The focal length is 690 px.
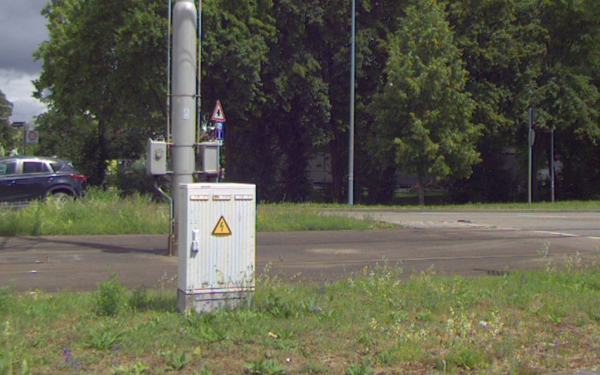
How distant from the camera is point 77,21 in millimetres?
26978

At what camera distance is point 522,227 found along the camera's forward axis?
1509cm

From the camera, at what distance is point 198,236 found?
18.4 feet

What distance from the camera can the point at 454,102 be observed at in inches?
1067

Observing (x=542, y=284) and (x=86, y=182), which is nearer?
(x=542, y=284)

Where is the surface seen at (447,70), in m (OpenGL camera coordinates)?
(5.61, 4.35, -26.65)

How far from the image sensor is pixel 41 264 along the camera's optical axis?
875cm

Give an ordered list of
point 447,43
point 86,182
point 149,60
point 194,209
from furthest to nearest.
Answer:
point 447,43 > point 149,60 > point 86,182 > point 194,209

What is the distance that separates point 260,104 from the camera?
106 ft

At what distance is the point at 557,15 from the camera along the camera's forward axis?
136 feet

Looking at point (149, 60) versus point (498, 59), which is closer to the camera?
point (149, 60)

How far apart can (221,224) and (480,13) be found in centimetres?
2771

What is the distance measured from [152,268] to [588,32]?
33.1 m

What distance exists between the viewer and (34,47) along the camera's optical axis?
33497 mm

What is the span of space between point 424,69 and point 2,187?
52.4 ft

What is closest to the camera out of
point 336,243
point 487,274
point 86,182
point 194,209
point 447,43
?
point 194,209

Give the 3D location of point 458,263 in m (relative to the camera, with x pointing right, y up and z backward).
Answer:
(2.14, -0.98, -9.54)

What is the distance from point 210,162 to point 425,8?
1961cm

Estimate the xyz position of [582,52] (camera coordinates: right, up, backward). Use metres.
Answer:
(15.13, 6.98, -37.65)

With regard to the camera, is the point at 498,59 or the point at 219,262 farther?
the point at 498,59

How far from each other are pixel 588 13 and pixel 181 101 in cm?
3108

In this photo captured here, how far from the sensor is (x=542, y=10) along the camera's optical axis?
36.1 m

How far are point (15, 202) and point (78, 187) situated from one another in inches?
54.9
